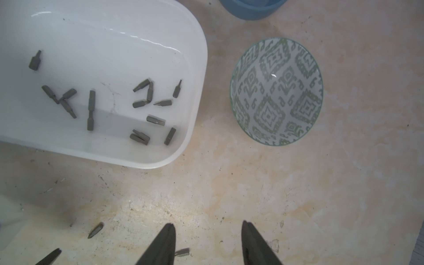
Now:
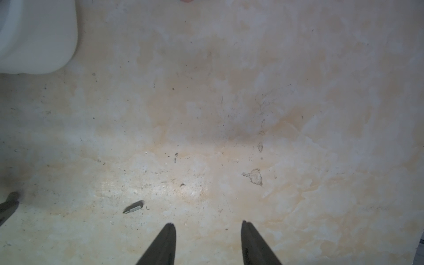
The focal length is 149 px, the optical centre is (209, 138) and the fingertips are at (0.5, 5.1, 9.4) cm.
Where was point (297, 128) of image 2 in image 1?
[309, 215]
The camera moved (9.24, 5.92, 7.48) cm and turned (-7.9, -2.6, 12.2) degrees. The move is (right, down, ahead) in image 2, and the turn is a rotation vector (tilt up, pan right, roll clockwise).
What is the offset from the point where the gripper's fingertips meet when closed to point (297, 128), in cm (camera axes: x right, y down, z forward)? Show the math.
In image 1: (309, 215)
Lens distortion: small, but non-square pixels can throw off triangulation
Depth ~ 18.2 cm
Right of the camera = (x - centre x) * depth / focal length = (297 - 209) * 18.2 / 149 = 10.7 cm
Down from the camera = (y - centre y) * depth / focal length = (128 - 138) * 18.2 / 149 = -1.2 cm
From the fingertips = (right, down, depth) - fingertips = (10.7, -1.2, 18.2) - (0.5, 5.1, 9.4) = (10.2, -6.3, 8.8) cm
Between the fingers? no
